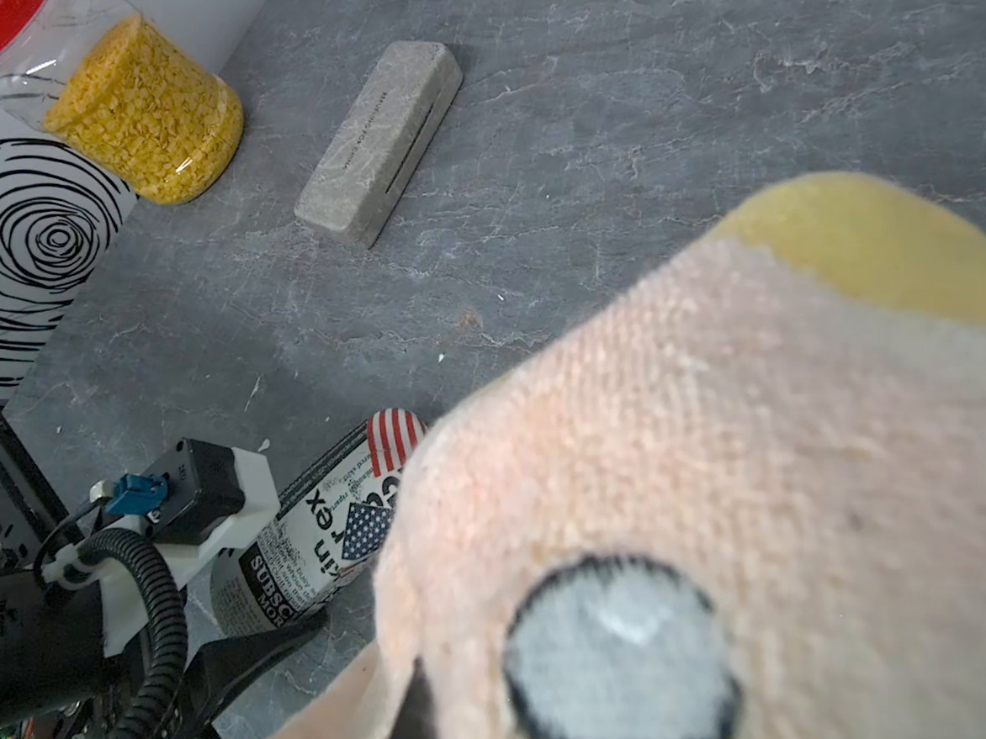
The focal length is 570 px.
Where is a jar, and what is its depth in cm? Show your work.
Pixel: (77, 65)
Endpoints: (48, 132), (139, 10)
Apparent span = sqrt((139 - 48)^2 + (132 - 10)^2) = 152 px
Physical span ≈ 12.4 cm
Depth = focal length * physical span / apparent span = 570 * 12.4 / 152 = 46.5 cm
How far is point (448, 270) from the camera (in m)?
0.391
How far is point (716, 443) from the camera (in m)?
0.059
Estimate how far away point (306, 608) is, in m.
0.314
